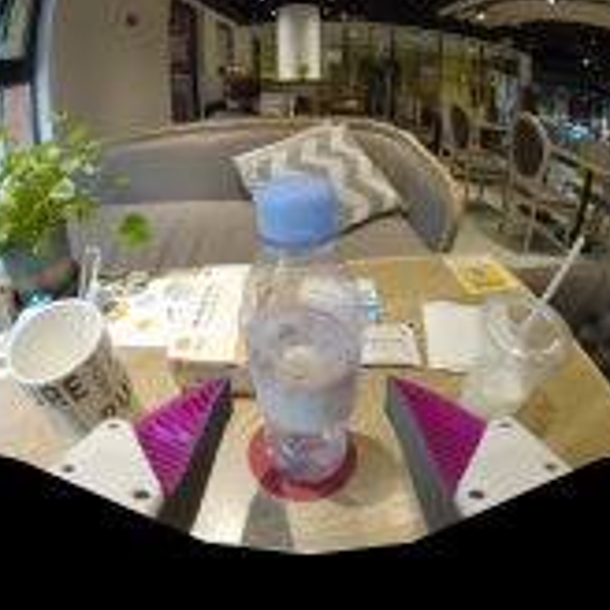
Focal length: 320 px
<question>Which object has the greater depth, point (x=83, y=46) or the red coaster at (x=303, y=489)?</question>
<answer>point (x=83, y=46)</answer>
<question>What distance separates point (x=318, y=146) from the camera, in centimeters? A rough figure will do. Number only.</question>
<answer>109</answer>
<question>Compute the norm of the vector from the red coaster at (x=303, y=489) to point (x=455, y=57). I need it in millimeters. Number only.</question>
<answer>6931</answer>
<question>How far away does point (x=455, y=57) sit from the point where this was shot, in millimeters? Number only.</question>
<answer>4333</answer>
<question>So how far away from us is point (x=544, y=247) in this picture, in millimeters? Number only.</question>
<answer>2110</answer>
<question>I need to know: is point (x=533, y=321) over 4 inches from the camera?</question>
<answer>yes</answer>
